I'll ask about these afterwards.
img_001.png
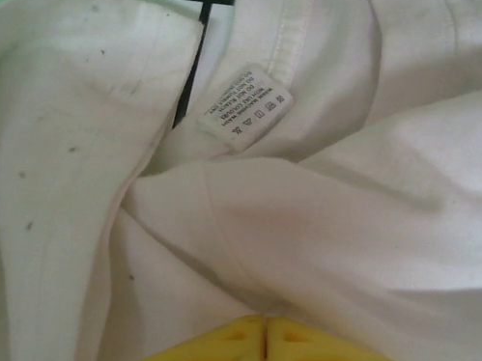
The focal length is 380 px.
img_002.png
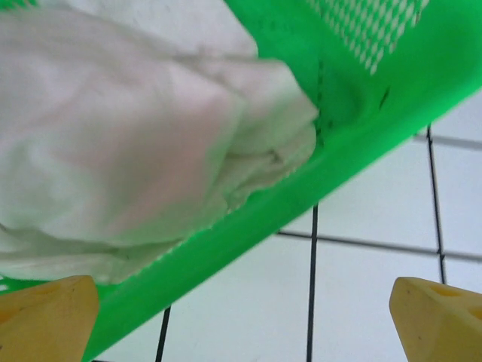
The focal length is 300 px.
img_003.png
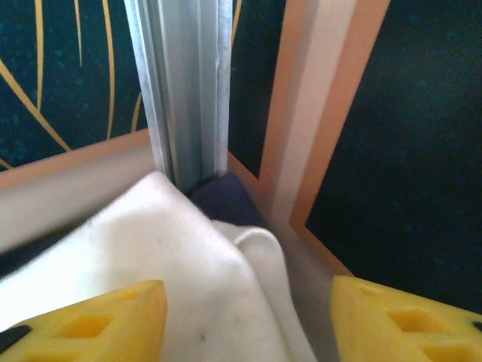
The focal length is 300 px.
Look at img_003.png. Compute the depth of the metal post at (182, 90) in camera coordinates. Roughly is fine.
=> The metal post at (182, 90) sits 18 cm from the camera.
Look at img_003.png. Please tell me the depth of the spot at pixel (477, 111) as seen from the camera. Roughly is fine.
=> The spot at pixel (477, 111) appears at a camera distance of 8 cm.
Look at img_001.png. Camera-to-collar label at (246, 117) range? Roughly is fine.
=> The z-distance from the camera to the collar label at (246, 117) is 14 cm.
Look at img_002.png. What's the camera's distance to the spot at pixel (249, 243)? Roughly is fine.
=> Relative to the camera, the spot at pixel (249, 243) sits at a depth of 13 cm.
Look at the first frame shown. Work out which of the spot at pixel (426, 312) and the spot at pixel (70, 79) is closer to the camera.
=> Comparing how far the spot at pixel (426, 312) and the spot at pixel (70, 79) are from the camera, the nearer is the spot at pixel (426, 312).
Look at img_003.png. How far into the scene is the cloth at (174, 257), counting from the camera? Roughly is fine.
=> From where the picture was taken, the cloth at (174, 257) is about 13 cm away.
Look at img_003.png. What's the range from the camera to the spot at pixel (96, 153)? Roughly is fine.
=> Along the camera's viewing axis, the spot at pixel (96, 153) is 20 cm out.
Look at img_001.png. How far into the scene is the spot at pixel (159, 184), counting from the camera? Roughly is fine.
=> Judging by eye, the spot at pixel (159, 184) is 12 cm from the camera.
